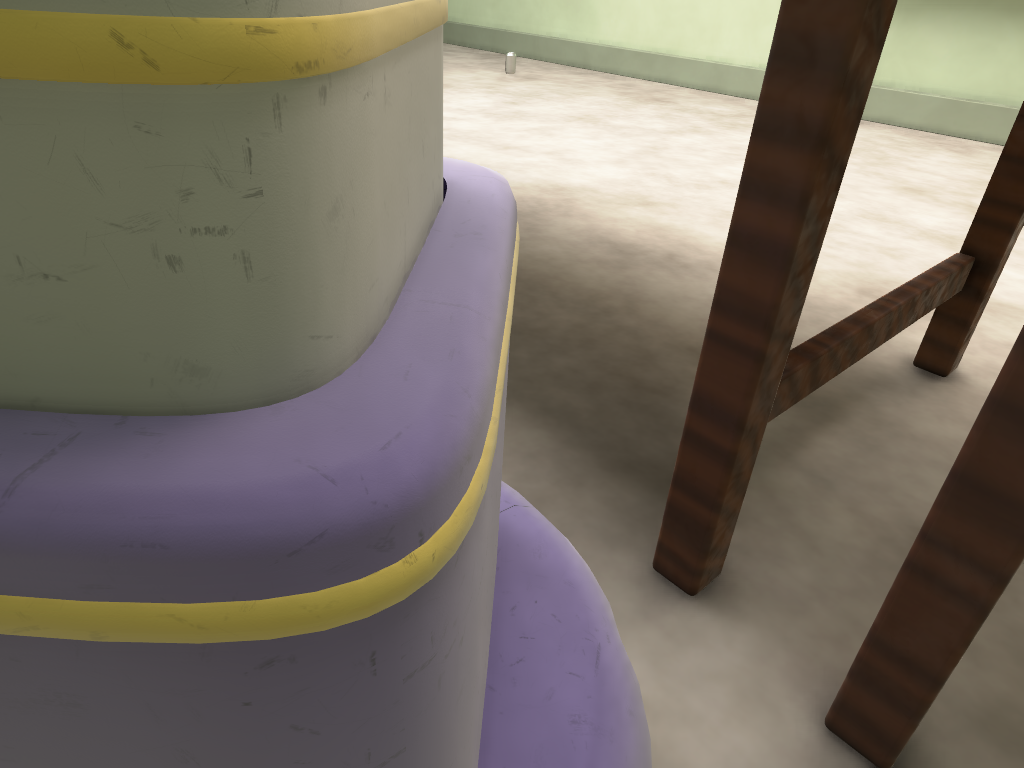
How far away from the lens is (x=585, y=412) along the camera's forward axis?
1.033 metres

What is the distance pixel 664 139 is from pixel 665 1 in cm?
195.4

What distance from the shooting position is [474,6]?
5370mm

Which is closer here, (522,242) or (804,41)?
(804,41)

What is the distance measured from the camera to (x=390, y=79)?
20.9cm

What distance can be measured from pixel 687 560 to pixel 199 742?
1.995 ft

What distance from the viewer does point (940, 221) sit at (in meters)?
1.995

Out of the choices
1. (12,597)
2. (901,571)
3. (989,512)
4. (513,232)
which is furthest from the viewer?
(901,571)

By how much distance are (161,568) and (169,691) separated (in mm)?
44

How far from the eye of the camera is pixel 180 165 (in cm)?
14.2

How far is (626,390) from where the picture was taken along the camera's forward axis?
1.094 m

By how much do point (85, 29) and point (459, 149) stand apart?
96.46 inches

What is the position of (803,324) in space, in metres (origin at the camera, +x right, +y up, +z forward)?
(0.580, 0.118, 1.342)

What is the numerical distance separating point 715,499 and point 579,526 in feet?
0.681

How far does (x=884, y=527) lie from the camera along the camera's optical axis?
0.848 metres

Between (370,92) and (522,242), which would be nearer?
(370,92)

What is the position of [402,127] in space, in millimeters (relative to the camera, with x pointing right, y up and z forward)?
(-38, 88, 232)

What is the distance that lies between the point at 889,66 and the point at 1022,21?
54.9 cm

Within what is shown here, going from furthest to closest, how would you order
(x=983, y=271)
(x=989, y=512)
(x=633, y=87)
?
(x=633, y=87) → (x=983, y=271) → (x=989, y=512)

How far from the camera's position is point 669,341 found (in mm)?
1249

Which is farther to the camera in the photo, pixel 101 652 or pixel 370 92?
pixel 370 92

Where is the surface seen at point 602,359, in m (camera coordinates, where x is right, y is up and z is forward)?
(0.158, 0.043, 1.177)

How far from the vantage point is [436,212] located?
0.328 m
